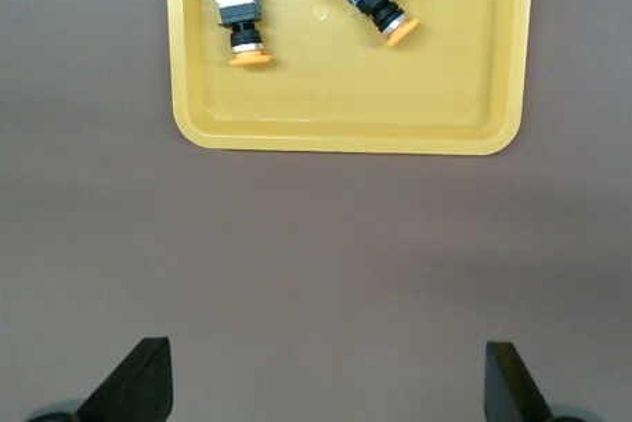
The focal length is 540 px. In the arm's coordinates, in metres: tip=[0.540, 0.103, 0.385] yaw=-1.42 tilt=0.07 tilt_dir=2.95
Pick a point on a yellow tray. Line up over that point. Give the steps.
Yellow tray: pixel (351, 140)
Spot straight below the gripper: (362, 149)
Error right in the picture ≈ -0.011 m
Error up in the picture ≈ 0.010 m
Picture right, in the arm's axes = (cos(yaw), sin(yaw)) = (cos(-1.42), sin(-1.42)) = (0.150, -0.989)
Picture up, in the arm's axes = (-sin(yaw), cos(yaw)) = (0.989, 0.150)
Move = error right × picture right + error up × picture up = -0.011 × (0.150, -0.989) + 0.010 × (0.989, 0.150) = (0.008, 0.012) m
New position = tip + move = (0.540, 0.103) + (0.008, 0.012) = (0.548, 0.115) m
Length of the move = √(0.008² + 0.012²) = 0.014 m
Lined up before the move (within 0.02 m)? 0.014 < 0.02, so yes
